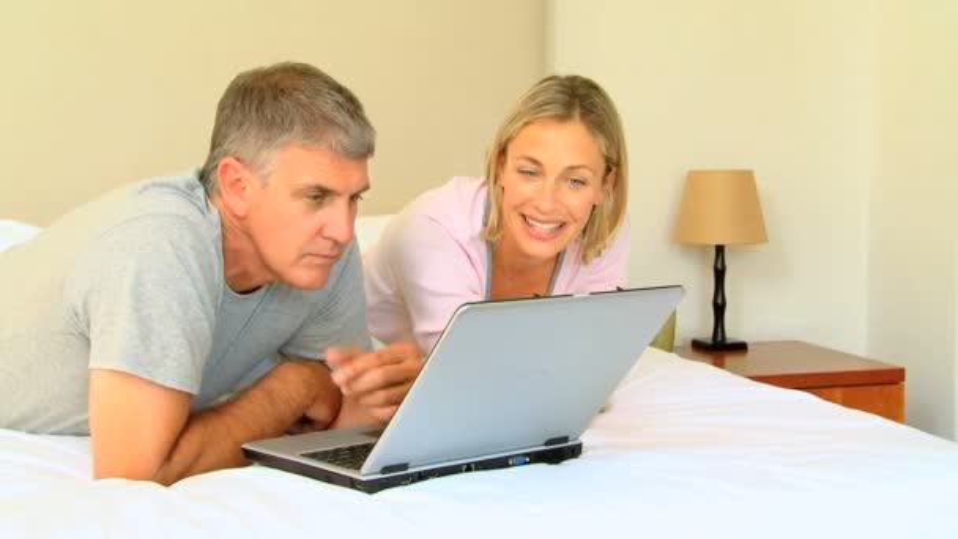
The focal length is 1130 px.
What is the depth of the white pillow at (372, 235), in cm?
235.4
